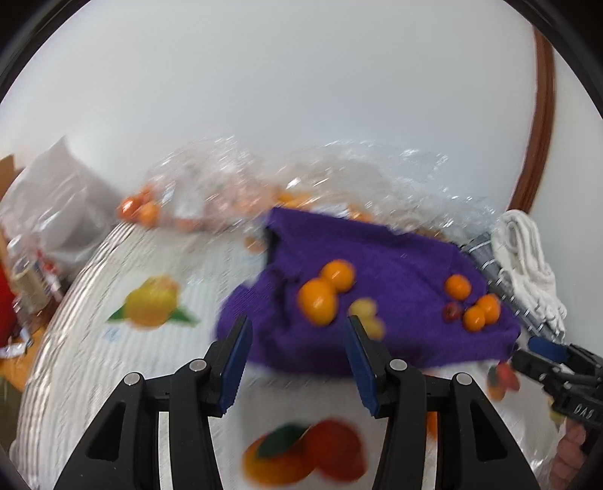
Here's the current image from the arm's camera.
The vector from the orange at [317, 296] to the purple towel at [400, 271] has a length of 16.7cm.
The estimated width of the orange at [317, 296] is 3.4cm.
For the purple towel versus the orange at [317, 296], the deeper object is the purple towel.
